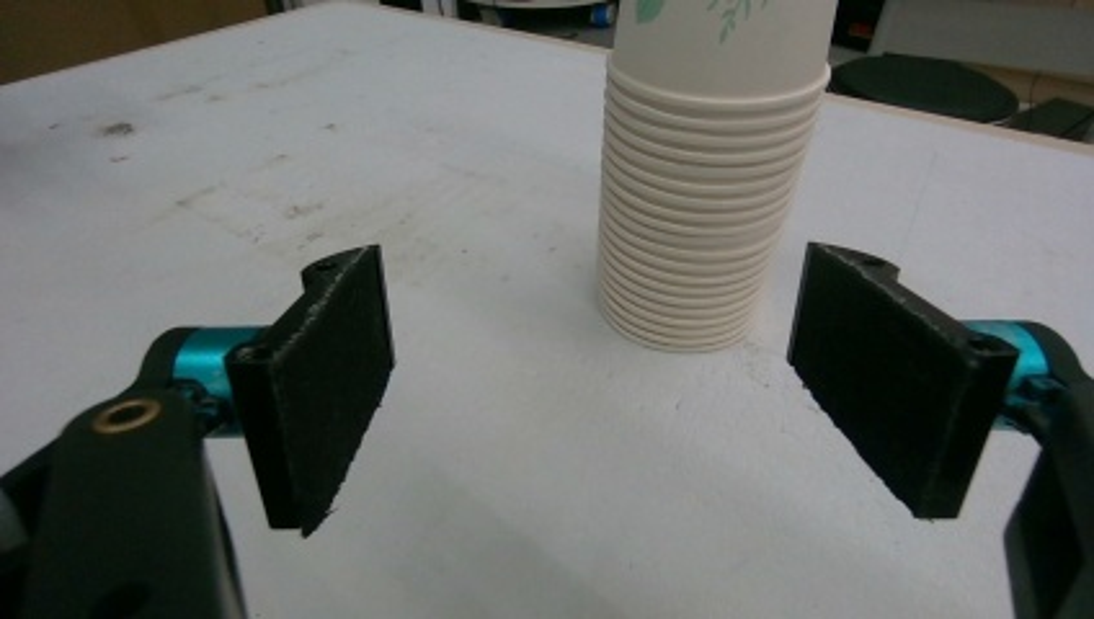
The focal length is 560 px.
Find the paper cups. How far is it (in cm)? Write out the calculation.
Location: (703, 194)
Edges: (601, 168), (794, 177)
Span in the image = sqrt((794 - 601)**2 + (177 - 168)**2) = 193 px
Physical span ~ 6.6 cm
Distance = focal length * physical span / span in the image = 560 * 6.6 / 193 = 19.2 cm
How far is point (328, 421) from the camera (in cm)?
8.2
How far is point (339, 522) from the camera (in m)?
0.177
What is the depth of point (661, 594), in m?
0.159
